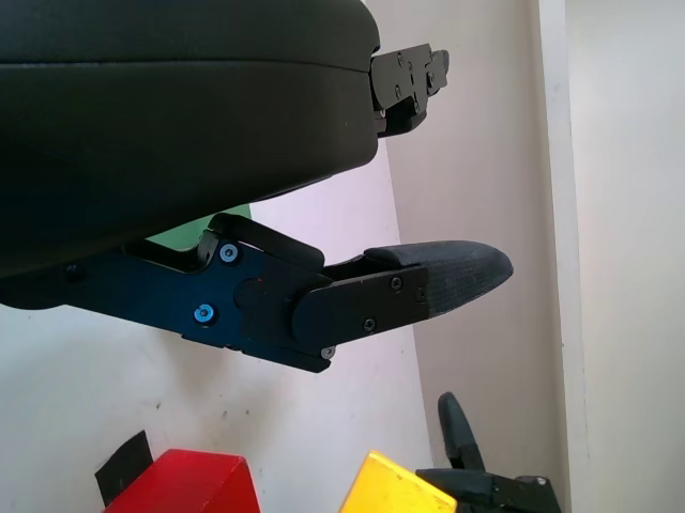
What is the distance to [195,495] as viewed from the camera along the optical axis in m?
0.180

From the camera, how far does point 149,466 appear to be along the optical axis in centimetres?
20.2
